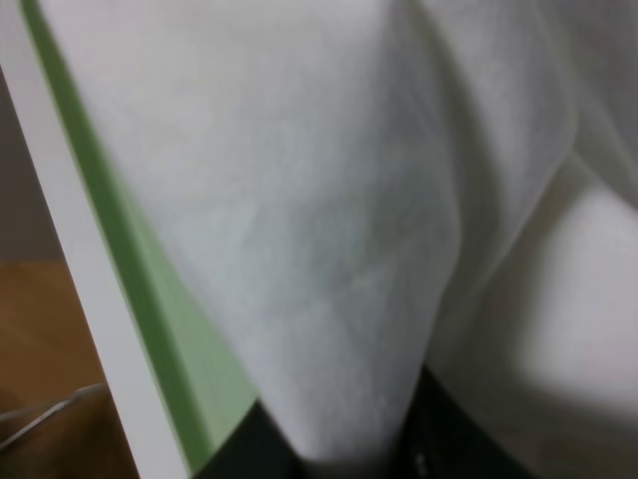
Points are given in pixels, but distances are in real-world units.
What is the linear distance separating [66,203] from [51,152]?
0.028 meters

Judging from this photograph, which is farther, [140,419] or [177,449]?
[140,419]

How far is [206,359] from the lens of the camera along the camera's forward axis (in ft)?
0.850

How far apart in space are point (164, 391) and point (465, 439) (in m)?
0.194

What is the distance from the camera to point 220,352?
25.6 cm

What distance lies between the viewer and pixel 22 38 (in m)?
0.318

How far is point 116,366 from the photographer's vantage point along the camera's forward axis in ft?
0.935

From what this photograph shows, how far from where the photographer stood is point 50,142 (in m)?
0.304

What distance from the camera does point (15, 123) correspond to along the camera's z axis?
32.6cm

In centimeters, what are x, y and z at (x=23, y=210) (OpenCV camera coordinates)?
(-15.8, -1.7, 32.0)

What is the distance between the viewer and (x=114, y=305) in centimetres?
28.6

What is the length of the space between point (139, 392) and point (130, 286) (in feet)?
0.160

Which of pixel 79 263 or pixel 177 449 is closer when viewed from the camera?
pixel 177 449

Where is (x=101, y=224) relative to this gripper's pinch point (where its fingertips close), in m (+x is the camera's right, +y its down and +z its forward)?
(-0.107, -0.039, 0.159)

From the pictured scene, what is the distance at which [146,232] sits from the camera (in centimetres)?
27.6

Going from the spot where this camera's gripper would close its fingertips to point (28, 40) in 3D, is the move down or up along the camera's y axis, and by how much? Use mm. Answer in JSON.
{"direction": "up", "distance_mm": 135}

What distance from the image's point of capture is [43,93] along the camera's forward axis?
30.8cm

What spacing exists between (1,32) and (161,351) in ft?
0.652

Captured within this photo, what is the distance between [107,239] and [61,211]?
0.037 metres

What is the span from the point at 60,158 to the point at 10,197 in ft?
0.151

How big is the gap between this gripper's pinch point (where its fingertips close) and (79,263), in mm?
212

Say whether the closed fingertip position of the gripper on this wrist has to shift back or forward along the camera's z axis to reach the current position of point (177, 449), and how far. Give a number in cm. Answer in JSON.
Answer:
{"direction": "back", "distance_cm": 3.8}

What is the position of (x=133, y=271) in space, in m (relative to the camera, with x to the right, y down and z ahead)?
(-0.087, 0.013, 0.275)

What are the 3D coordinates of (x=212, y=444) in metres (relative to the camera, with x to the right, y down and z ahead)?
(-0.016, 0.029, 0.087)
